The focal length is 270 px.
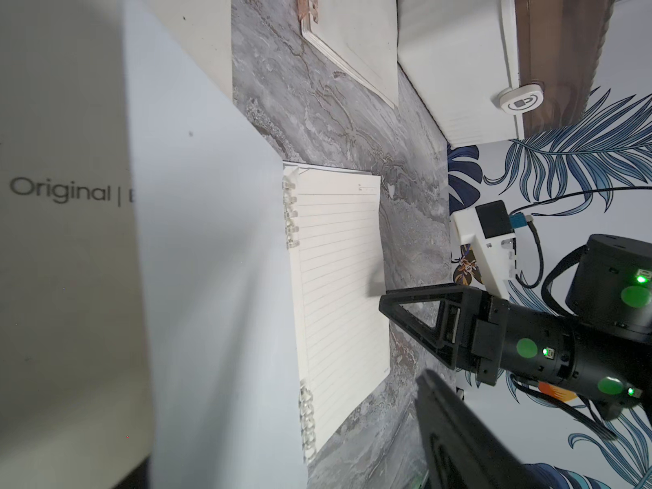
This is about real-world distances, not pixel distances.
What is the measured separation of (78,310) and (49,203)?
0.039 meters

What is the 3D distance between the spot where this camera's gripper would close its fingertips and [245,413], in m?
0.095

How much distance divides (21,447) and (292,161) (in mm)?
182

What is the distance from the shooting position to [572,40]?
11.93 inches

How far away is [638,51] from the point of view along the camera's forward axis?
1.467ft

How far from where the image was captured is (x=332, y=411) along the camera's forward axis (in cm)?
24.2

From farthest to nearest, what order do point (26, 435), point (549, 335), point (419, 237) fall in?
point (419, 237) > point (549, 335) > point (26, 435)

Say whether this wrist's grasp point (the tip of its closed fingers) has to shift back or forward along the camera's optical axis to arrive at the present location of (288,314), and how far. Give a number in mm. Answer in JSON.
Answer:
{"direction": "forward", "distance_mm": 95}

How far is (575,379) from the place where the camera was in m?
0.225

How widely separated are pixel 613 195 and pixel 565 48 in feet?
1.025

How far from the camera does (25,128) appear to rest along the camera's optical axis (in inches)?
3.78

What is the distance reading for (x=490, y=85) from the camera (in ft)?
1.237

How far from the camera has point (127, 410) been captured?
0.400 ft

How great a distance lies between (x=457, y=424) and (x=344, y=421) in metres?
0.214

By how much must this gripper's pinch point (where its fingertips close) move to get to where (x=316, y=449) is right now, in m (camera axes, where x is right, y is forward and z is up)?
(-0.010, 0.127, -0.106)

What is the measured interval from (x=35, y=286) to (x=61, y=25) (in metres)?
0.092

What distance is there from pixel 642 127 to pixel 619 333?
479 millimetres

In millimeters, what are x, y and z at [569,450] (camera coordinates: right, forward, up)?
(462, 526, -364)

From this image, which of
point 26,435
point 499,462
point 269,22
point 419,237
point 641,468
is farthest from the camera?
point 641,468

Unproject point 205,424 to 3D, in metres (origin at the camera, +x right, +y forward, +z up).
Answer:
(-0.029, 0.069, -0.041)

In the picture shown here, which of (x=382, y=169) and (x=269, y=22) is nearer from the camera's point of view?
(x=269, y=22)

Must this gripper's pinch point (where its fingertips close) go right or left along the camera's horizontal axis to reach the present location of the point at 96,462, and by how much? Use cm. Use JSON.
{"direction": "left", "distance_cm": 9.3}

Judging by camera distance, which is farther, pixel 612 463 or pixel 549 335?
pixel 612 463

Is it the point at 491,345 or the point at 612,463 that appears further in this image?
the point at 612,463

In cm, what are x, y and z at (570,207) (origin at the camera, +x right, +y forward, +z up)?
(47.0, 51.2, 6.7)

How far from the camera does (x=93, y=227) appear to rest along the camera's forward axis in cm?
11.1

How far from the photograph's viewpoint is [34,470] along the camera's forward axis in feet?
0.332
